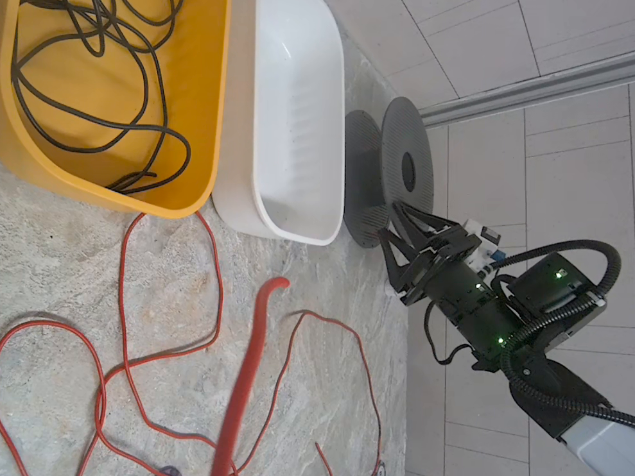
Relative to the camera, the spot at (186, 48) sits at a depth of 35.6 centimetres.
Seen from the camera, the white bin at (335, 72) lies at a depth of 53.3 centimetres.
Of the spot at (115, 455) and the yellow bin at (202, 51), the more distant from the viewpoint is the yellow bin at (202, 51).
